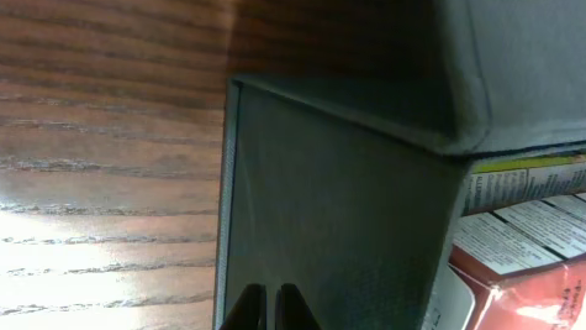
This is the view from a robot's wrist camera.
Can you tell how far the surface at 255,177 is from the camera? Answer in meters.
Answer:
0.112 meters
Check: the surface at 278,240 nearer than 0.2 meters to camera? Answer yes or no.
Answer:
yes
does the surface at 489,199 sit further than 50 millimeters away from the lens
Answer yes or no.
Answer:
yes
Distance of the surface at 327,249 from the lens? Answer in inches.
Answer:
3.4 inches
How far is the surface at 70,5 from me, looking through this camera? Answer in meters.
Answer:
0.093 meters
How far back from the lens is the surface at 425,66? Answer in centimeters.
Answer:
16.6 centimeters
